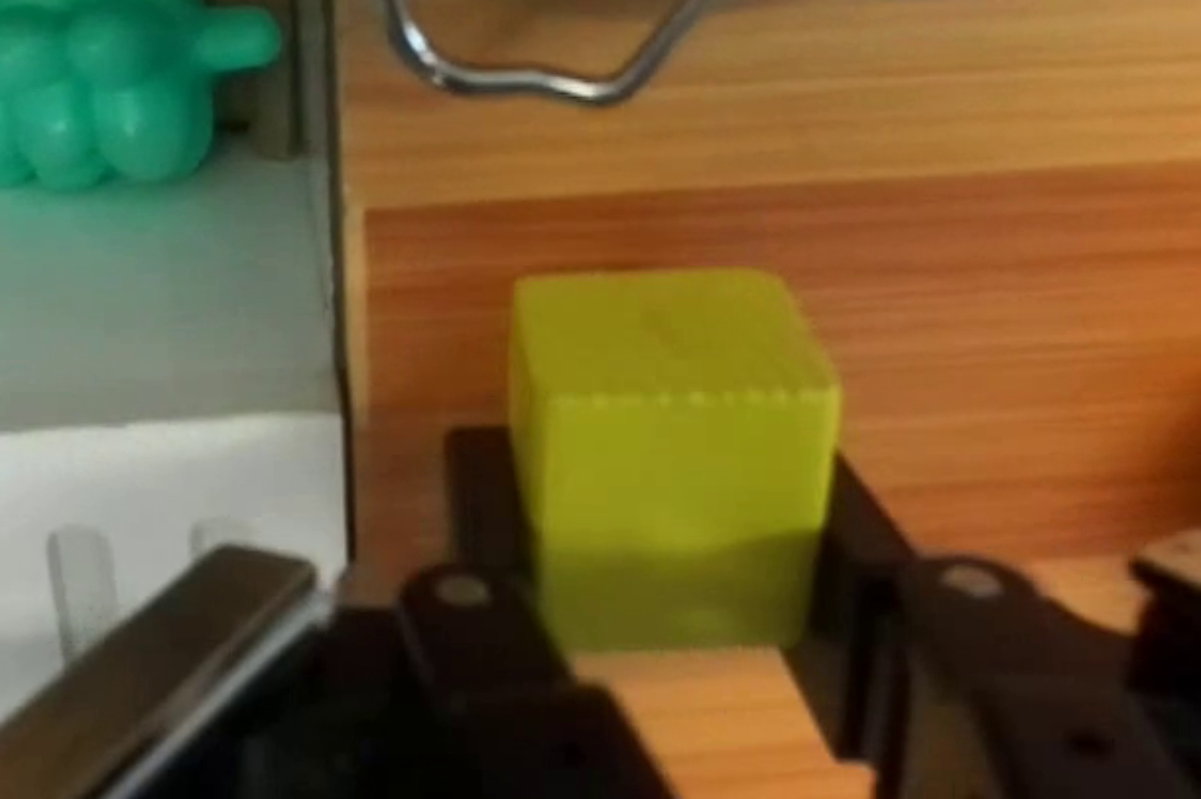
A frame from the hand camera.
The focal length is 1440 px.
Q: open gripper how much for the cube @ column 668, row 378, in m? Format: JSON
A: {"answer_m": 0.031}
